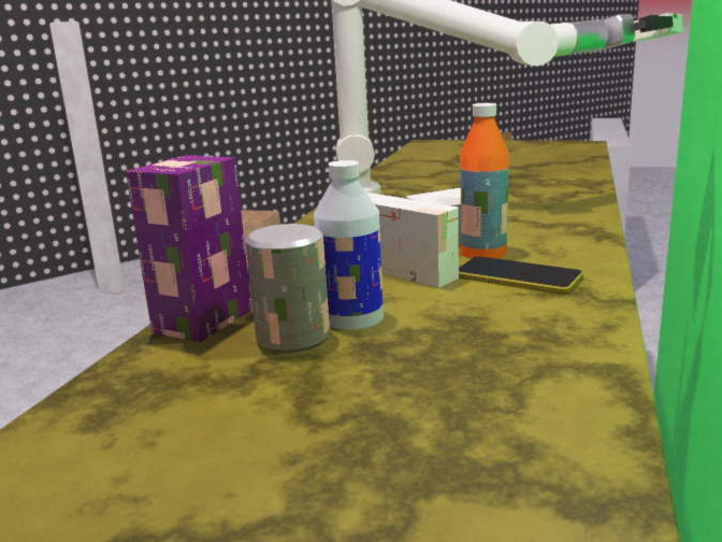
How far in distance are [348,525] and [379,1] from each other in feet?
2.85

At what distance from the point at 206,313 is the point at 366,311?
0.533ft

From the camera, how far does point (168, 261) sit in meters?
0.70

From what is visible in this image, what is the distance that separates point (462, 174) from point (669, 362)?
41.68 inches

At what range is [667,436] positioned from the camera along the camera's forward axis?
1.65m

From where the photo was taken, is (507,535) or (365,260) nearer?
(507,535)

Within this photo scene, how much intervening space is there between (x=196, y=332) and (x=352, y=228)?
7.50 inches

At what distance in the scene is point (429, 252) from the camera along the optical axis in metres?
0.82

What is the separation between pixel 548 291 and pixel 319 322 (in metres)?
0.28

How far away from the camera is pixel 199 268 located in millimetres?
700

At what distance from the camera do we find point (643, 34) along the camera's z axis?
45.14 inches

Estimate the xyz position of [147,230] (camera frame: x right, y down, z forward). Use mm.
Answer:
(-209, -40, 698)

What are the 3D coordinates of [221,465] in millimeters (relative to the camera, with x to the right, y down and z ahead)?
(-100, 140, 510)

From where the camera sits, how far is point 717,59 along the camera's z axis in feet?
4.21

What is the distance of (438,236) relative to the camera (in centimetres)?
80.3

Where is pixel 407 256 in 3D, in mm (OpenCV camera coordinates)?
(56, -17, 844)

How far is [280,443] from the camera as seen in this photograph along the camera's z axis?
0.53 m

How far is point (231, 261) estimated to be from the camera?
2.448ft

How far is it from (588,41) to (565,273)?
45.4 cm
